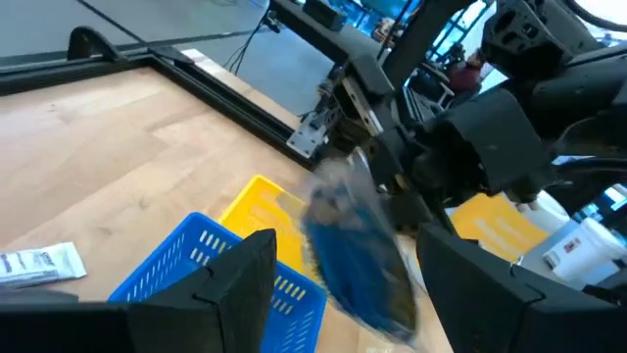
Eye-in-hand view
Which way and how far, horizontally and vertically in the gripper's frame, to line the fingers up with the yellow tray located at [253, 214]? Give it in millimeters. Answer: 93 millimeters left / 127 millimeters down
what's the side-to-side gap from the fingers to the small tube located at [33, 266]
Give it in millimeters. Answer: 226 millimeters left
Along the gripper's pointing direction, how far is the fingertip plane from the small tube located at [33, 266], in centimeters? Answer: 10.6 centimeters
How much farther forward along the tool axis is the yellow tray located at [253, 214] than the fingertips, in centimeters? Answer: 27.5 centimeters
